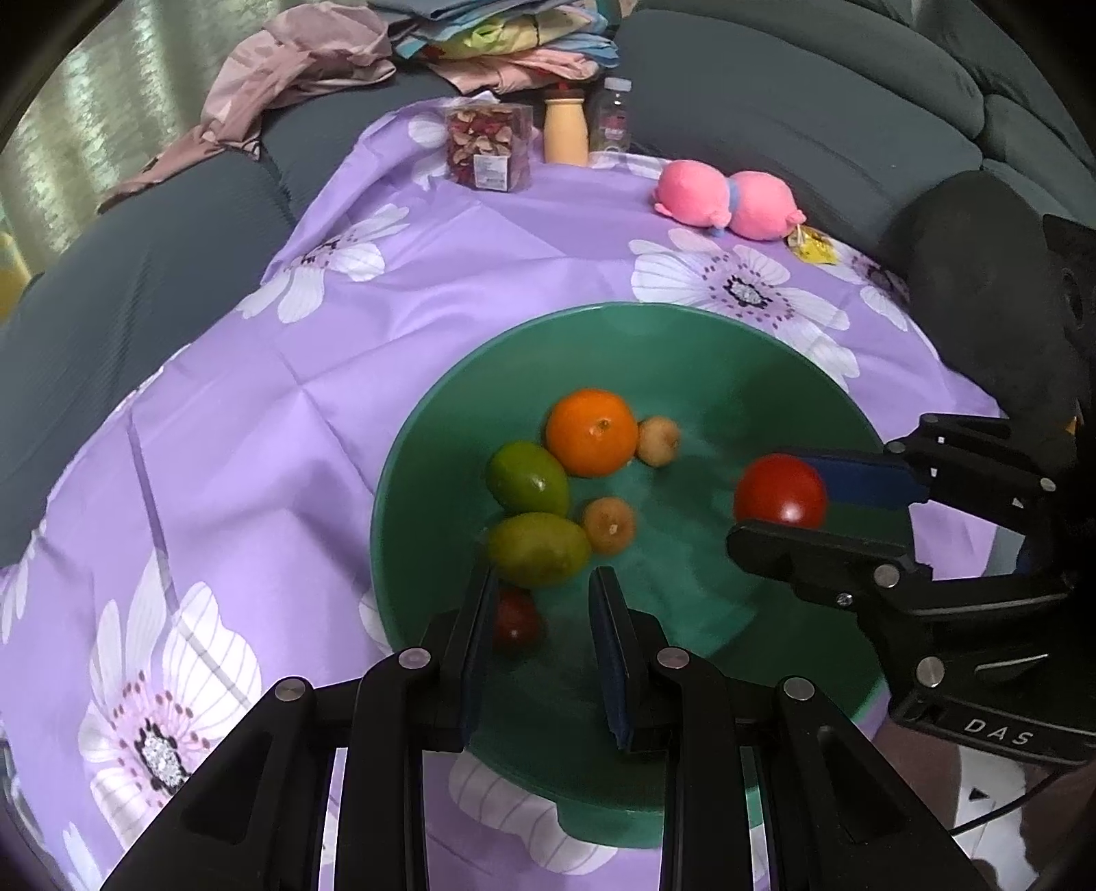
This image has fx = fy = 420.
### Suppose the lens is sharp at the distance of the larger orange located at 591,434. Is the pink plush toy located at 755,202 blurry from being behind the focus or in front of the focus? Return JSON.
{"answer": "behind the focus"}

### Rotating the image by a full turn, which half holds the pink plush toy located at 755,202, left or right? Return JSON.
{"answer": "right"}

### Which side of the image centre has room free of the green bowl located at 744,397, left or right? Return JSON.
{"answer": "left"}

### To bring the green bowl located at 744,397 to the middle of the view, should the image content be dragged left or right? Return JSON.
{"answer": "left"}

### If this were one lens of a stereo pair, which would show the smaller disparity between left and right images: the larger orange located at 591,434 or the pink plush toy located at 755,202? Return JSON.
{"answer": "the pink plush toy"}

